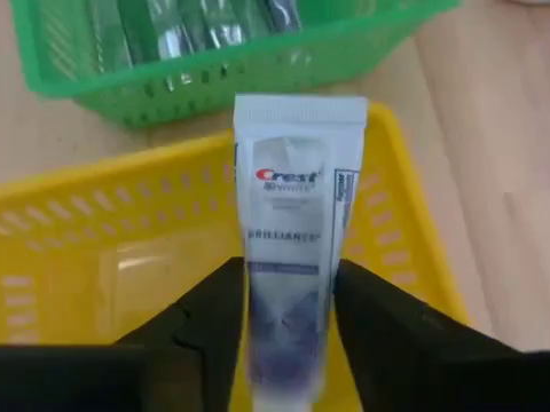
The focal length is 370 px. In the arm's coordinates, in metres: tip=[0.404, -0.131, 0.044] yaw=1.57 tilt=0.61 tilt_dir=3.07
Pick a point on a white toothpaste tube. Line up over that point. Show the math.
White toothpaste tube: at (292, 218)
Going straight down, the gripper lands at: (296, 270)
Offset right in the image: about -0.004 m
Offset up in the image: about 0.011 m
Image right, in the arm's axes = (cos(yaw), sin(yaw)) = (cos(1.57), sin(1.57)) = (0.001, 1.000)
Image up, in the arm's axes = (-sin(yaw), cos(yaw)) = (-1.000, 0.001)
Move = offset right * image right + offset up * image up = -0.004 * (0.001, 1.000) + 0.011 * (-1.000, 0.001) = (-0.011, -0.004) m
Target = tip + move = (0.404, -0.131) + (-0.011, -0.004) = (0.393, -0.135) m
Length of the move = sqrt((-0.011)^2 + (-0.004)^2) = 0.012 m
Lined up to begin with (within 0.02 m)? 0.012 < 0.02, so yes
